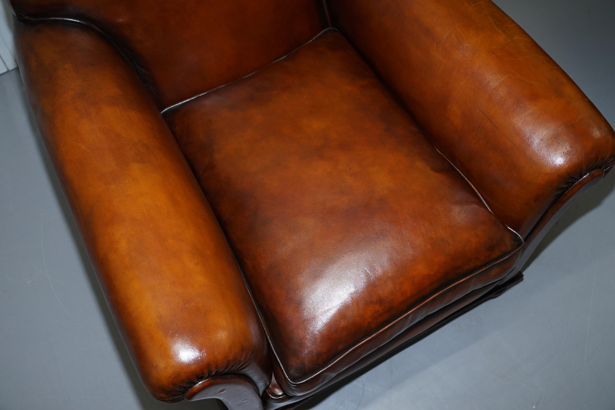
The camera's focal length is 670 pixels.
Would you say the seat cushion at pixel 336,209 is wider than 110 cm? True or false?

False

